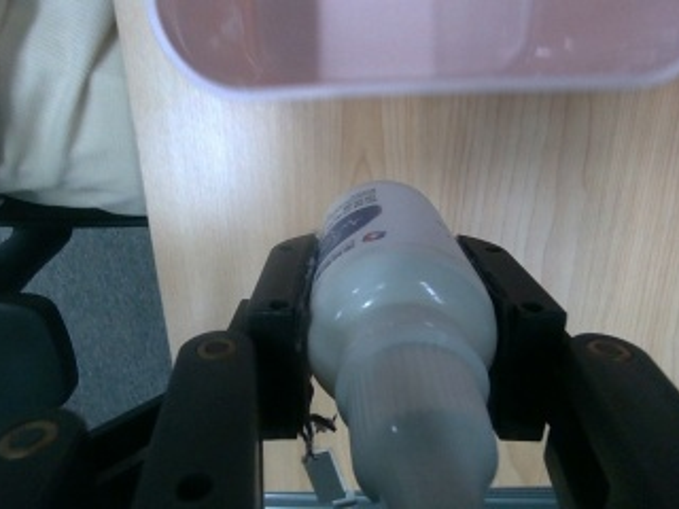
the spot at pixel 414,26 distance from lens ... 9.2 in
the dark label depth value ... 3.7 in
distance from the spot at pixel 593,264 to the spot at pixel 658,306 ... 2.3 in
